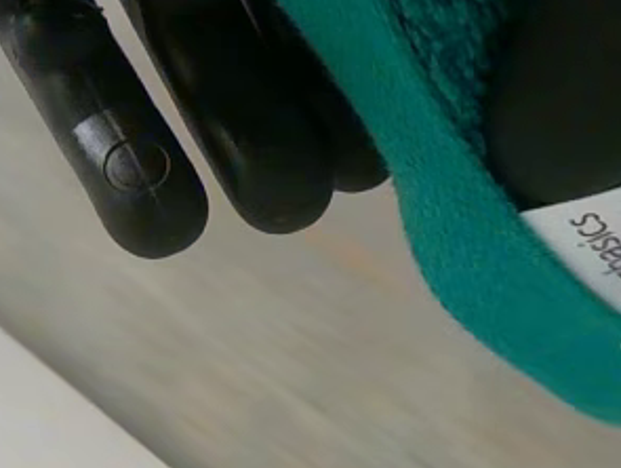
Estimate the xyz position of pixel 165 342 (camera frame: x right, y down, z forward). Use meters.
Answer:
(-0.115, 0.087, 0.674)

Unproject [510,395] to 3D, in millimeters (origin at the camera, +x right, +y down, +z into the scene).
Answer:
(139, 112, 562)

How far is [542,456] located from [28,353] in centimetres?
43.5

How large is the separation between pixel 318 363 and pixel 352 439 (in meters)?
0.061

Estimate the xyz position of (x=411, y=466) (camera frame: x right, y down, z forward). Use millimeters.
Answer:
(73, 167, 588)

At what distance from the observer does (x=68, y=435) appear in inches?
26.20

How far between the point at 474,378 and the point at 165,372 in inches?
9.91

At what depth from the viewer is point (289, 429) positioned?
2.060ft

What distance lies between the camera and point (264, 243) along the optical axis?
2.113 feet

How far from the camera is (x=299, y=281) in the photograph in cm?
63.0

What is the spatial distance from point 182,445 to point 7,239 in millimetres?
242

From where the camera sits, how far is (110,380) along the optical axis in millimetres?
690

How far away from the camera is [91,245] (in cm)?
70.6

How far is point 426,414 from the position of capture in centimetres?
58.6

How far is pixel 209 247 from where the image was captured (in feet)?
2.166

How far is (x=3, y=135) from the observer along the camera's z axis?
747 mm
